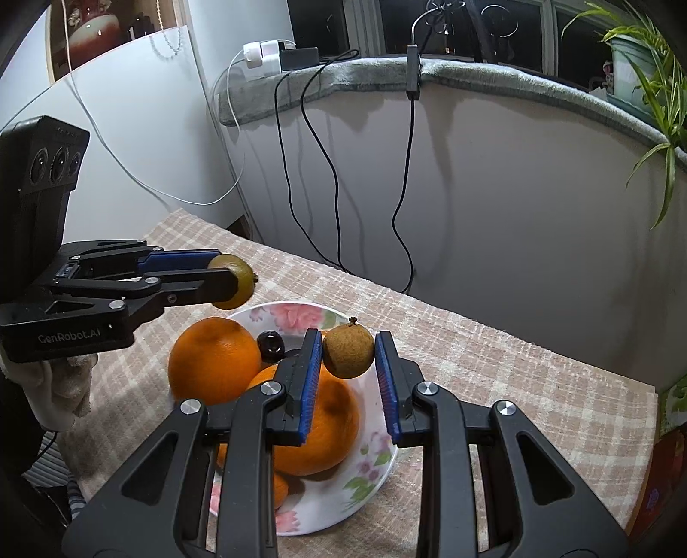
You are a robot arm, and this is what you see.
Question: Estimate how far from the lens pixel x=402, y=244 is. (Unit: inches)
Answer: about 17.4 inches

Question: how far pixel x=324, y=214 from pixel x=402, y=244
(Unit: inches)
Answer: about 6.4 inches

Question: Report the point-to-point distance between pixel x=398, y=445 and pixel x=240, y=205. (Unit: inches)
Answer: about 26.3 inches

Question: I'm trying to figure out if pixel x=377, y=262 or pixel x=223, y=307 is closer to the camera. Which?
Answer: pixel x=223, y=307

Question: Tell me the distance from the camera to pixel x=398, y=445. (Unit: inches)
Answer: about 2.6 inches

Question: Please determine how far apart pixel x=509, y=161 and pixel x=223, y=307 are. (Unit: inches)
Answer: about 12.7 inches

Question: Could you figure out which of pixel x=240, y=205 and pixel x=509, y=161 is farther away?
Answer: pixel x=240, y=205

Question: Give me the range from the camera to pixel x=324, y=214. (Unit: inches)
Answer: about 19.9 inches

